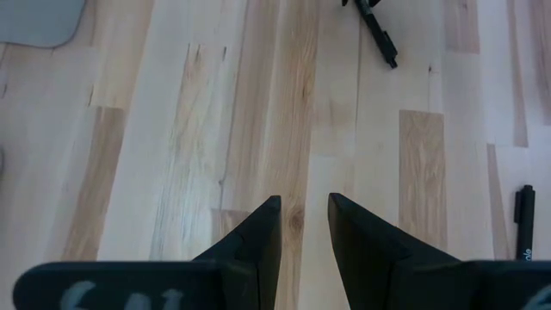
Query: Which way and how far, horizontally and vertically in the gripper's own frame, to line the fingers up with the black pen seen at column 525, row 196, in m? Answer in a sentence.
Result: In the gripper's frame, pointing the fingers straight at the black pen seen at column 525, row 196 calls for a shift of 0.223 m right and 0.068 m down.
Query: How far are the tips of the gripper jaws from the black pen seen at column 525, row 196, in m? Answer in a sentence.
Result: The Euclidean distance from the gripper fingertips to the black pen seen at column 525, row 196 is 0.270 m.
